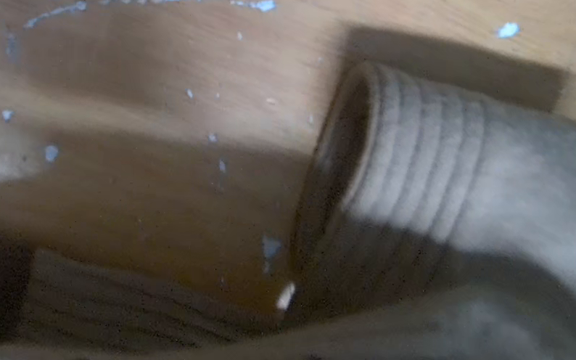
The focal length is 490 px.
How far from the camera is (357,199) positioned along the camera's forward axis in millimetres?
139

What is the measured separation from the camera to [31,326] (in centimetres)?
13.7

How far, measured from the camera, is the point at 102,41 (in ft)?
0.388

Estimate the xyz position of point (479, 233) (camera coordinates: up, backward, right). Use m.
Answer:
(-0.012, -0.147, 0.048)

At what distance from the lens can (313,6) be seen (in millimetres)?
136

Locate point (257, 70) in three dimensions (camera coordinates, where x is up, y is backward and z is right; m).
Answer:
(0.029, -0.137, -0.009)

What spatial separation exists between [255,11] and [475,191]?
0.073 m

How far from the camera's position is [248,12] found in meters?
0.130

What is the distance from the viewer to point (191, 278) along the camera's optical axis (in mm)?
156

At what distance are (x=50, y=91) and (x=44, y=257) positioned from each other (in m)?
0.046

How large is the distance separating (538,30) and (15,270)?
0.562ft

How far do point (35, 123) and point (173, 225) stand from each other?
0.050 metres

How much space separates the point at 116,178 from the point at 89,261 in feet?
0.086

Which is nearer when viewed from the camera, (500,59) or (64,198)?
(64,198)

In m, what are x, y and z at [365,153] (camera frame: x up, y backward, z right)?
(0.007, -0.136, 0.019)

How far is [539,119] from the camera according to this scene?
0.151 metres

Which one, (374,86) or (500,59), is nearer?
(374,86)

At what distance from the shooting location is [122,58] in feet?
0.399

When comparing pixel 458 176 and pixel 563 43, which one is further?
pixel 563 43

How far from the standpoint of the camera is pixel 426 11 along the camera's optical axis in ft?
0.490

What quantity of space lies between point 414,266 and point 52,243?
3.98 inches
